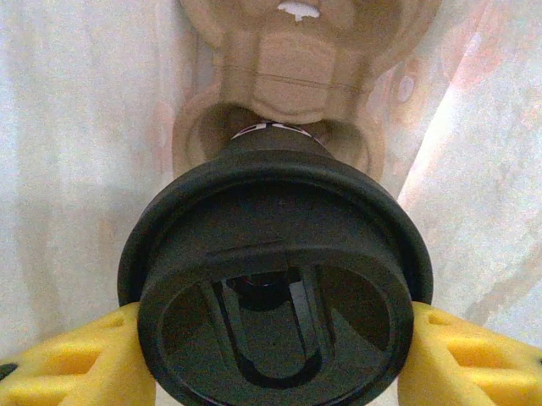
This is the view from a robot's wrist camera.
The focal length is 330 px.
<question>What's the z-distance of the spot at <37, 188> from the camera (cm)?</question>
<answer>About 21.7cm</answer>
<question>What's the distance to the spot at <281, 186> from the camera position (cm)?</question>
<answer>About 8.5cm</answer>
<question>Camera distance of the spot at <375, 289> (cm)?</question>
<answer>About 7.6cm</answer>
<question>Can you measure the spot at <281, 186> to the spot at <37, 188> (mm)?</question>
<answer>About 205mm</answer>
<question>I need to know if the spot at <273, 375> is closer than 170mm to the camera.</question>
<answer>Yes</answer>
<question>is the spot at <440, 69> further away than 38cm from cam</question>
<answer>No</answer>
